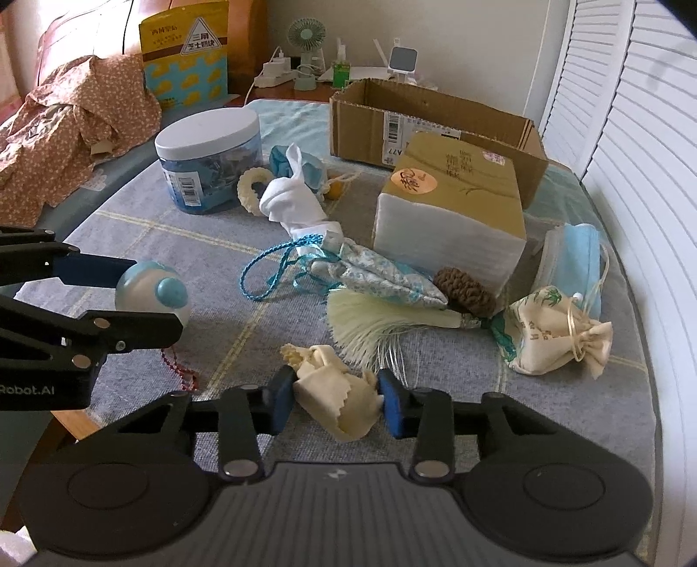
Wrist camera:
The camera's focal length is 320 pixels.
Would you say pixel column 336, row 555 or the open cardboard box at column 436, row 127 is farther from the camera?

the open cardboard box at column 436, row 127

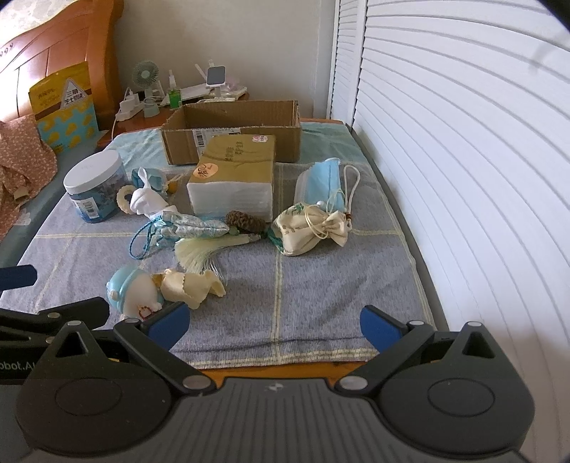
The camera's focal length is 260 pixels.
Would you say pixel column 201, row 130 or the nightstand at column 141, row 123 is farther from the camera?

the nightstand at column 141, row 123

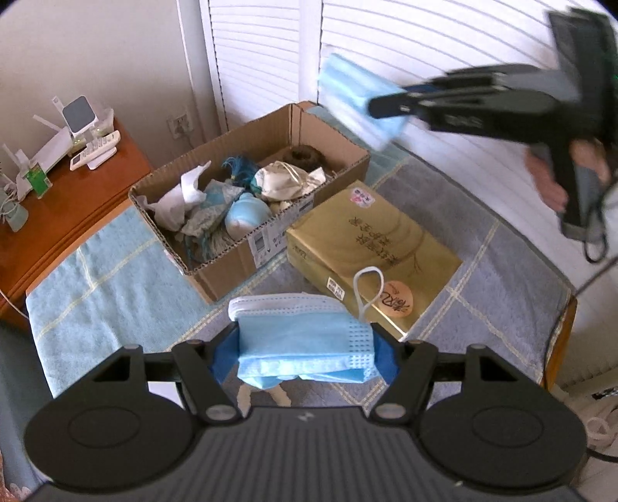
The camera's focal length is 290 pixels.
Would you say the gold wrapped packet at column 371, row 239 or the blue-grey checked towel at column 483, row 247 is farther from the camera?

the blue-grey checked towel

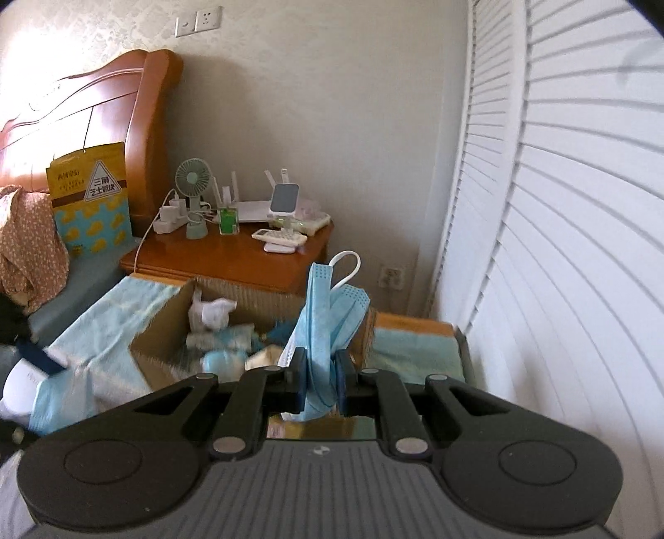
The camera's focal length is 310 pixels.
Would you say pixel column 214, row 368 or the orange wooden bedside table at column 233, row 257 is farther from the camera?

the orange wooden bedside table at column 233, row 257

